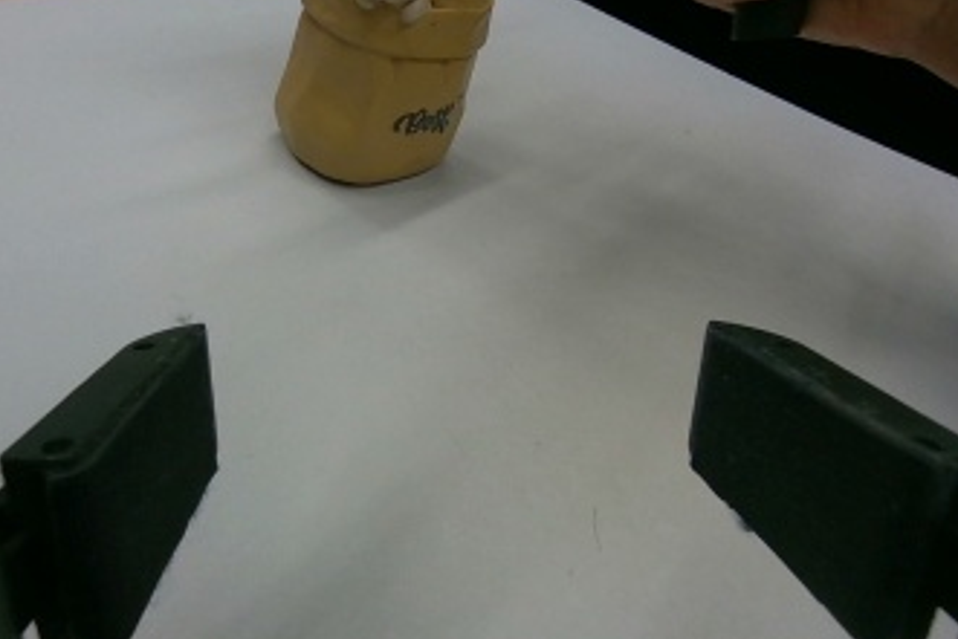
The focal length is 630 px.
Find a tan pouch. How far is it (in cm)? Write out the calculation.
Pixel: (369, 105)
Endpoints: (294, 48), (465, 92)
Size in pixels = √((465 - 294)² + (92 - 48)²) = 177 px
True size ≈ 7.4 cm
Distance = focal length × true size / size in pixels = 630 × 7.4 / 177 = 26.3 cm
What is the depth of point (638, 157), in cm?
36.6
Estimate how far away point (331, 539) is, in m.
0.159
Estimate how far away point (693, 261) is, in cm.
29.6
